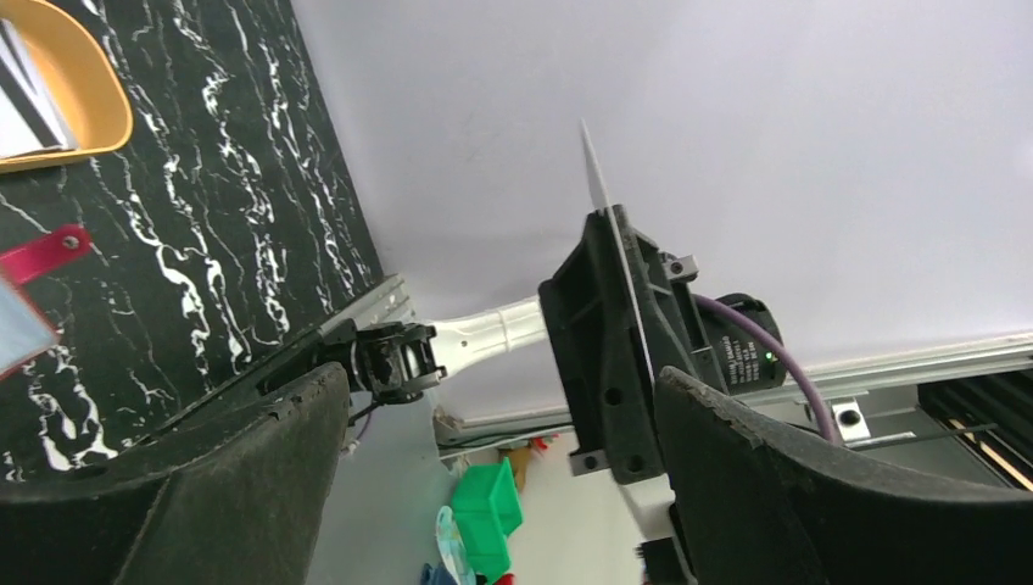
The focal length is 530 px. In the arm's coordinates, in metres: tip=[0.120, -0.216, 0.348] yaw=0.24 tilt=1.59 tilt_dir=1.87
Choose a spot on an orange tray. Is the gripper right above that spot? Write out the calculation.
Orange tray: at (70, 57)
Where the gripper would land: left of the picture
Gap right in the picture: about -0.062 m, ignoring height (the point only appears right of the landing spot because of the viewpoint)
Gap up in the picture: about 0.295 m
Picture right, in the arm's axes = (cos(yaw), sin(yaw)) = (cos(0.24), sin(0.24)) = (0.971, 0.238)
Picture up, in the arm's axes = (-sin(yaw), cos(yaw)) = (-0.238, 0.971)
Move = gap right * picture right + gap up * picture up = -0.062 * (0.971, 0.238) + 0.295 * (-0.238, 0.971) = (-0.130, 0.272) m
Target = tip + move = (0.120, -0.216) + (-0.130, 0.272) = (-0.010, 0.056) m
Length of the move = sqrt((-0.130)^2 + 0.272^2) = 0.301 m
Lined up (within 0.02 m)? 0.301 >= 0.02, so no
